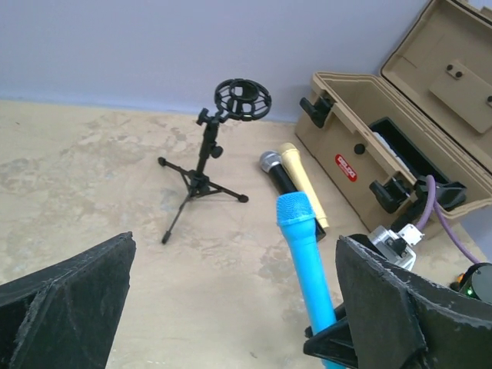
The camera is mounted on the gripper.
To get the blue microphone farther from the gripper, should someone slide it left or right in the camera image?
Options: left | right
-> right
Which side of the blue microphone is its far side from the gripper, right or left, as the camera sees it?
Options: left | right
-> right
